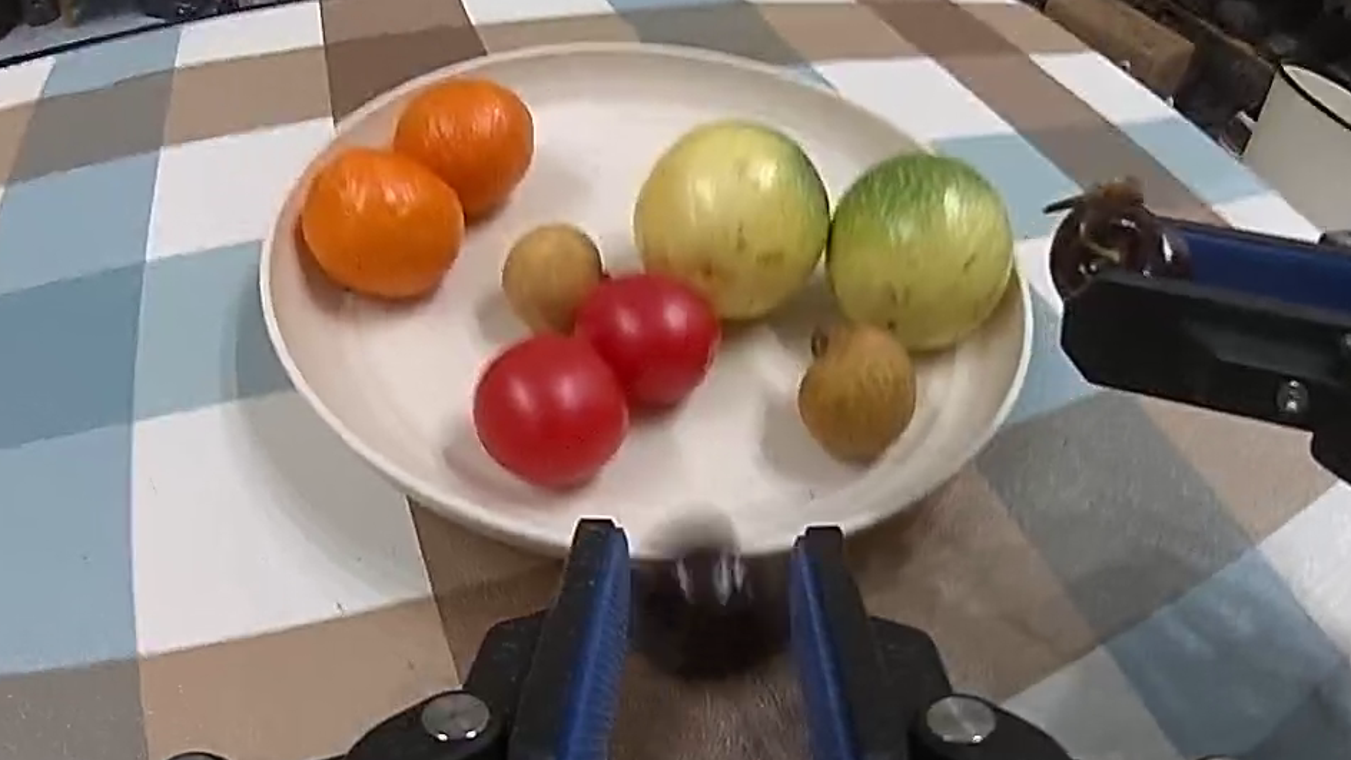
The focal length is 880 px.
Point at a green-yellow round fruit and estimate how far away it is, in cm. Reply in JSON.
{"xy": [926, 248], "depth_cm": 22.7}
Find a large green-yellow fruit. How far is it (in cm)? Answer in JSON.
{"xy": [734, 202], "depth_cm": 22.5}
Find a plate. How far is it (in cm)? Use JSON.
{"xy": [385, 377], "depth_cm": 22.3}
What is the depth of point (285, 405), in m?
0.216
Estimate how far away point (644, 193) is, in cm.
24.1
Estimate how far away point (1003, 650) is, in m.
0.193
